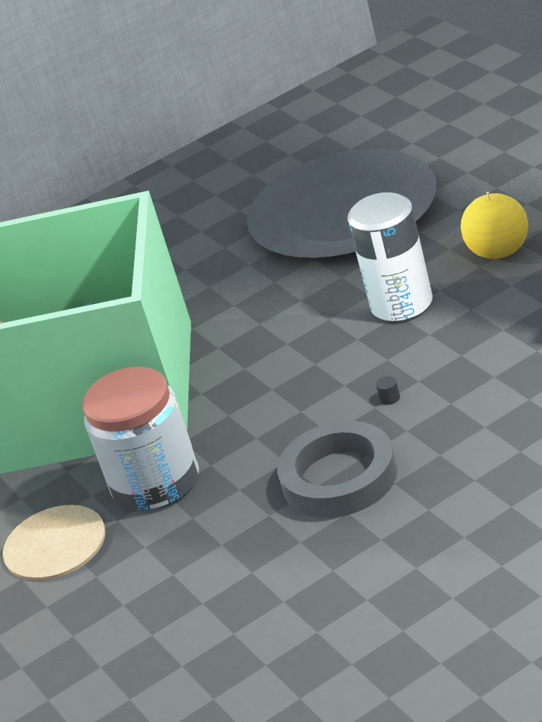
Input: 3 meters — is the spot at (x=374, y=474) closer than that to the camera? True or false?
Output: true
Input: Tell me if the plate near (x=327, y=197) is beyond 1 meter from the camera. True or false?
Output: true
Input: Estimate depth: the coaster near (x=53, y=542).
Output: Roughly 1.84 meters.
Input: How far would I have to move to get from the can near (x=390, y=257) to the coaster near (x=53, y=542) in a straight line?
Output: Close to 0.44 meters.
